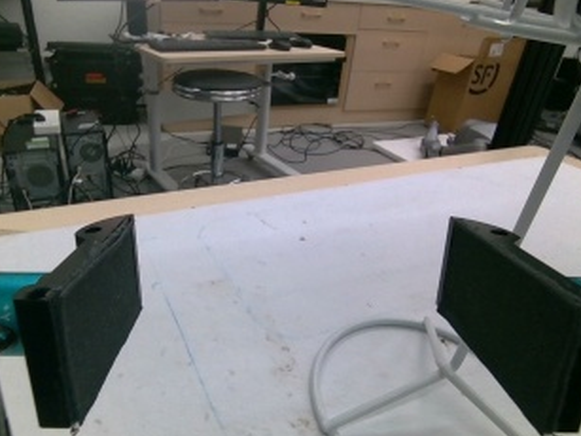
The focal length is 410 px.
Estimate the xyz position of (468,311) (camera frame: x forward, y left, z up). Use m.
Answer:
(0.097, -0.040, -0.021)

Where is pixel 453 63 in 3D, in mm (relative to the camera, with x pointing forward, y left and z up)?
(2837, -1071, 1024)

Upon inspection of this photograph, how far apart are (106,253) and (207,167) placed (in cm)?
212.6

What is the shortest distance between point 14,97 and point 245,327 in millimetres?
2330

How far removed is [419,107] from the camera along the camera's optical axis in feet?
10.35

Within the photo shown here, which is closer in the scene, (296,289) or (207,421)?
(207,421)

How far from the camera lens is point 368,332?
0.30m

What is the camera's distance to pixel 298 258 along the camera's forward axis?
380mm

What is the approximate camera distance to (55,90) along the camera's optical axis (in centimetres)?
242.4

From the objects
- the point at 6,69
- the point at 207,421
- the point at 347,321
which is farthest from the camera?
the point at 6,69

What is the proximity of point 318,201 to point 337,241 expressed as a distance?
0.09 m

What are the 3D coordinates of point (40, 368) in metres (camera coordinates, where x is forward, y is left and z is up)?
(0.064, 0.042, -0.025)

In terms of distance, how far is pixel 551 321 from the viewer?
0.240 feet

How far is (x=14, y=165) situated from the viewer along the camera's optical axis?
1259mm

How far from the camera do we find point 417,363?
287mm

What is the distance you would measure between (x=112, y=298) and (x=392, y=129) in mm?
3106

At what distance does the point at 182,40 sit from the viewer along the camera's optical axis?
1.49 meters

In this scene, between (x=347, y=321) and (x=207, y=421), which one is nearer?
(x=207, y=421)

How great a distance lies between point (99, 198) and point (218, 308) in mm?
1514

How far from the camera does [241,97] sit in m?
1.34

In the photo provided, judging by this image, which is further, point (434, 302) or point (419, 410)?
point (434, 302)

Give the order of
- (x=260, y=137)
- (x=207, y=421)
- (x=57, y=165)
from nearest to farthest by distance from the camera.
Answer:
1. (x=207, y=421)
2. (x=57, y=165)
3. (x=260, y=137)

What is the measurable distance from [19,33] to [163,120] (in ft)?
3.17
